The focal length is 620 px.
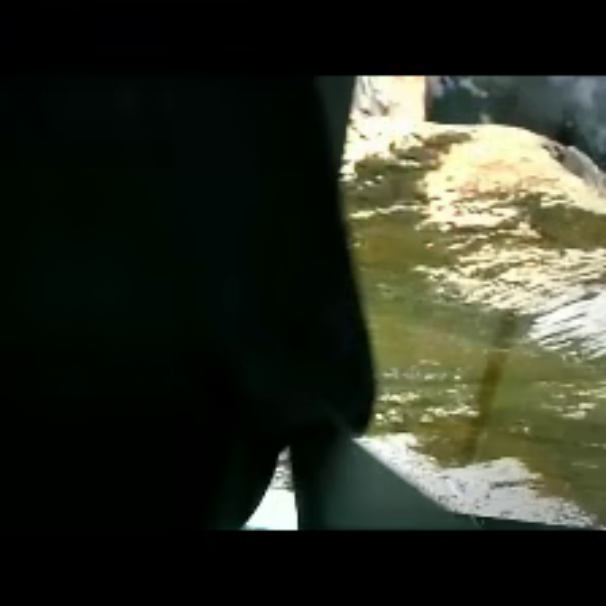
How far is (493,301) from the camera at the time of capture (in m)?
0.328

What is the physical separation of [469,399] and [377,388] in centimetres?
5.3

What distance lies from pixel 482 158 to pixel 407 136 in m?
0.040

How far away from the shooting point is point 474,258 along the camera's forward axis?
0.321m

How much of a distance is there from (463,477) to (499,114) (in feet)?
0.645

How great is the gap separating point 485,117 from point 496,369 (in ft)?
0.434

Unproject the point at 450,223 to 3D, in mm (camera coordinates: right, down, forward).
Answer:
(95, -57, 315)

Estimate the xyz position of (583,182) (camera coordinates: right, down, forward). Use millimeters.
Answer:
(161, -77, 314)

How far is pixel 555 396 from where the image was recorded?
34.8cm

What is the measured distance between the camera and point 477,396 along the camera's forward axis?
345mm

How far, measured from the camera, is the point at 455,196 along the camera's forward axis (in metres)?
0.311

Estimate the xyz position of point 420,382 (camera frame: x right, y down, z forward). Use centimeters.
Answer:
(8.7, 2.6, 34.0)

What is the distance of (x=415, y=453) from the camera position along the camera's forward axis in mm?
351

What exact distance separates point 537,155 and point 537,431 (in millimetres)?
152

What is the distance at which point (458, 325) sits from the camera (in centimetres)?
33.2

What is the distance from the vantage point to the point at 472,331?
334 mm

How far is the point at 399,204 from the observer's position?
310mm

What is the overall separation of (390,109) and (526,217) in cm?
9.0
